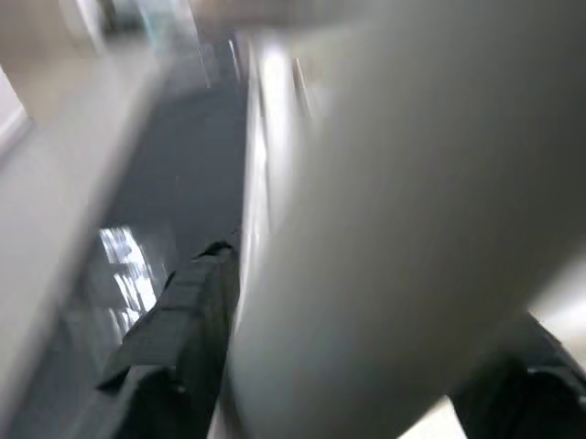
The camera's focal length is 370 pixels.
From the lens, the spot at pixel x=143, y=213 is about 0.296 m away.
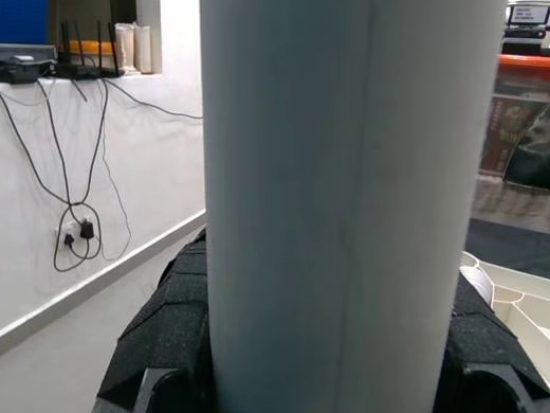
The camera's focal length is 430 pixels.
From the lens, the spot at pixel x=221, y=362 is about 0.061 m away.
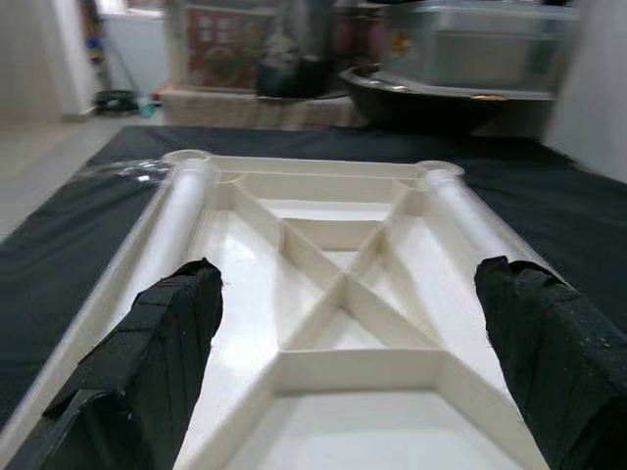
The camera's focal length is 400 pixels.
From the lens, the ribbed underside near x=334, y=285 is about 0.279 m away.
